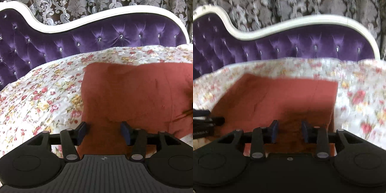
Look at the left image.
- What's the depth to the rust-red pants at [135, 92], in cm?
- The camera is separated from the rust-red pants at [135, 92] by 17.7 centimeters.
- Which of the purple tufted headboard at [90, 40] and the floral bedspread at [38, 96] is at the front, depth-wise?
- Of the purple tufted headboard at [90, 40] and the floral bedspread at [38, 96], nearest the camera position is the floral bedspread.
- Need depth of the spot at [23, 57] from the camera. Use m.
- Seen from the camera, the spot at [23, 57] lies at a depth of 0.453 meters.
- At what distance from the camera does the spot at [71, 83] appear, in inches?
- Relative to the camera, the spot at [71, 83] sits at a depth of 11.3 inches.
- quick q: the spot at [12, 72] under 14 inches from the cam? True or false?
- False
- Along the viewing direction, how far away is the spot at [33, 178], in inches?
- In this image, the depth of the spot at [33, 178] is roughly 1.5 inches.
